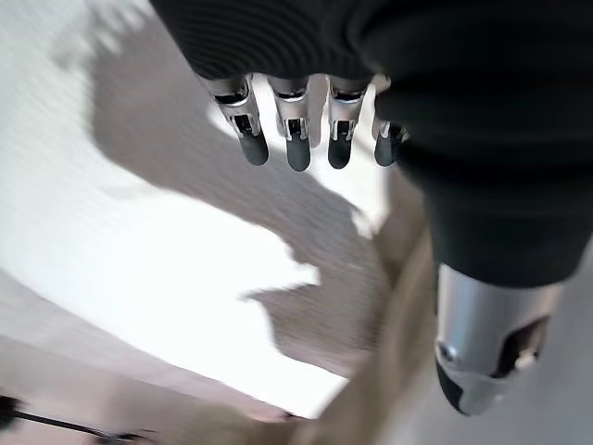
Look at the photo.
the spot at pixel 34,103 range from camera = 0.156 m
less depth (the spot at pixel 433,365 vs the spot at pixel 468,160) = The spot at pixel 468,160
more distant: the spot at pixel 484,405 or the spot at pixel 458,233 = The spot at pixel 484,405
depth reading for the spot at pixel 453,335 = 0.077 m
